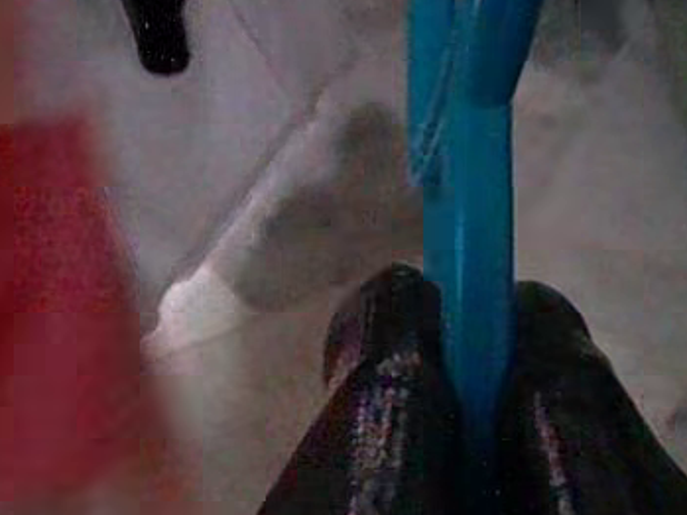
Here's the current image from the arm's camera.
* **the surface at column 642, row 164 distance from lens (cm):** 81.8
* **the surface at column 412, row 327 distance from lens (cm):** 7.7
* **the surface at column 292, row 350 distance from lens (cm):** 78.5
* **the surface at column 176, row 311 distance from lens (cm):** 83.4
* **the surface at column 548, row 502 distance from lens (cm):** 6.1
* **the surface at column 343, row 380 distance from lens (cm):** 7.1
